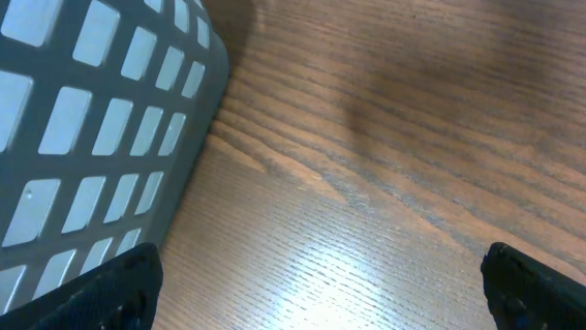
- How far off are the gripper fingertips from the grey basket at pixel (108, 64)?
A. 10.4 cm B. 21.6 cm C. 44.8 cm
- A.
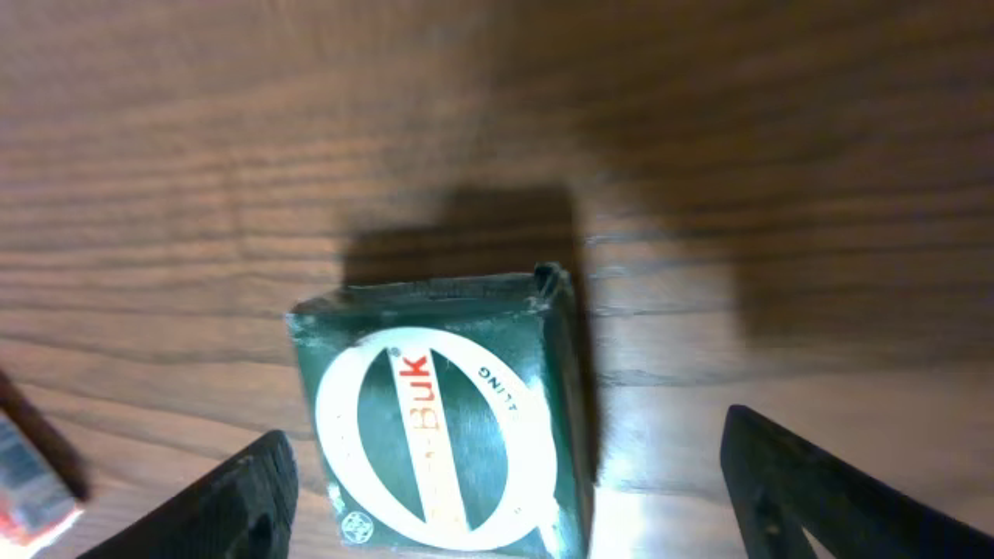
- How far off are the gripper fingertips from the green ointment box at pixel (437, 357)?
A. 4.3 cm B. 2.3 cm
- B.
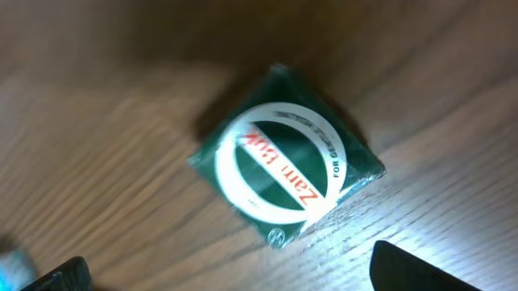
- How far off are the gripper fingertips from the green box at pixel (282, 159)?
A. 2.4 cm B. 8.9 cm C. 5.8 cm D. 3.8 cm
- C.
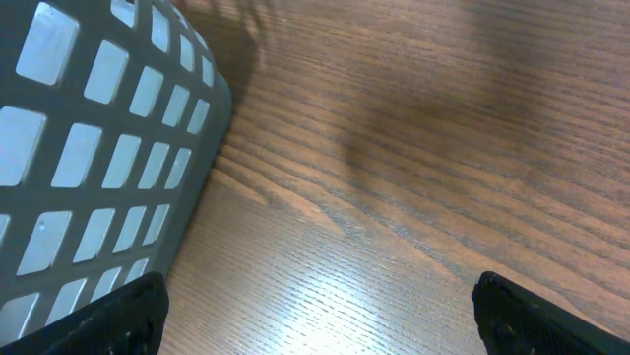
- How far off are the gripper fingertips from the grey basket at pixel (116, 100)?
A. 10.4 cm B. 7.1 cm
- A.
